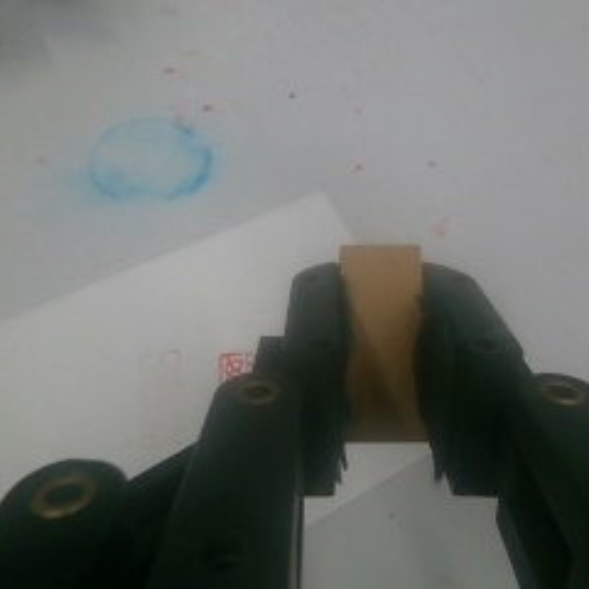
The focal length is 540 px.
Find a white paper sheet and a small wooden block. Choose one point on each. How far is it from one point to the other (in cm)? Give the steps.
White paper sheet: pixel (65, 406), depth ~ 16.8 cm
Small wooden block: pixel (381, 334), depth ~ 9.6 cm
Gap across the image ~ 9.8 cm
Depth gap = 16.8 - 9.6 = 7.2 cm
Distance = sqrt(gap across the image**2 + depth gap**2) = sqrt(9.8**2 + 7.2**2) = 12.2 cm
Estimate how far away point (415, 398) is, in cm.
9.4
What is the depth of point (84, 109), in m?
0.225
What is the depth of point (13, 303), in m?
0.182
